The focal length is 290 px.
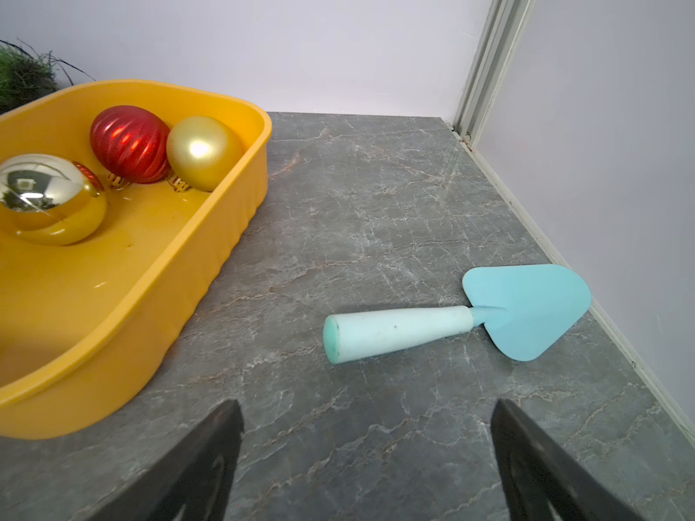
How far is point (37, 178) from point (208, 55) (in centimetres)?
23.1

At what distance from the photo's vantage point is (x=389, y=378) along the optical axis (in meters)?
0.182

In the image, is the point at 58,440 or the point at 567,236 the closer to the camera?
the point at 58,440

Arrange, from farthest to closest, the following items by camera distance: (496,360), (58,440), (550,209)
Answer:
1. (550,209)
2. (496,360)
3. (58,440)

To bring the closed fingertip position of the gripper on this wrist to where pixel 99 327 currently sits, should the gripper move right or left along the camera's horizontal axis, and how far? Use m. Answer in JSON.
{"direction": "left", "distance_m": 0.103}

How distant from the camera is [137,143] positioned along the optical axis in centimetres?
24.6

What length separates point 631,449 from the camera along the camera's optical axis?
165mm

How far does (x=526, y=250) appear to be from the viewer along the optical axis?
264 mm

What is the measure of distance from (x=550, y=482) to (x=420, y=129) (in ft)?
1.316

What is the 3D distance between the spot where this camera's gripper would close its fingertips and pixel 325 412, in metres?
0.081

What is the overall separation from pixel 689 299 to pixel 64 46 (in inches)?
24.28

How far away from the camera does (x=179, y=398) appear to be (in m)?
0.169

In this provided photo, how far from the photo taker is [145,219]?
253mm

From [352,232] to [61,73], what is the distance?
1.190 feet

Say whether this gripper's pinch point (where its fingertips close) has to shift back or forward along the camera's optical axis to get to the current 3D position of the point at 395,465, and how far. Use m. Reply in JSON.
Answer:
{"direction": "forward", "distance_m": 0.058}

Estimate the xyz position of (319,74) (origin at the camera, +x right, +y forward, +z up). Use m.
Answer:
(-0.034, 0.371, 0.223)

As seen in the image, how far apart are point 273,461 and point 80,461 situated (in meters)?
0.090

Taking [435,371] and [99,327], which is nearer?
[99,327]

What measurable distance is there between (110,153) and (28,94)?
0.117 m

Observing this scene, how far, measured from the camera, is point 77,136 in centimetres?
24.7

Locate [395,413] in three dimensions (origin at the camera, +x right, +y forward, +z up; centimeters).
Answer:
(2.9, 17.0, -8.3)

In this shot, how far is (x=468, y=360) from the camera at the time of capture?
192 mm

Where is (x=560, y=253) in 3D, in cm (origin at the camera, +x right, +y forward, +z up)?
(23.3, 30.4, 0.7)

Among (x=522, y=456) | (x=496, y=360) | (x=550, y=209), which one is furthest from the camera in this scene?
(x=550, y=209)

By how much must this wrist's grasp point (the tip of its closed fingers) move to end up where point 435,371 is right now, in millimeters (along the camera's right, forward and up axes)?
(51, 90, -18)

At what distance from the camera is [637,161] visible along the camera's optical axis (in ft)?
0.799

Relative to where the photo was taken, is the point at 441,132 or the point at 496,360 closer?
the point at 496,360
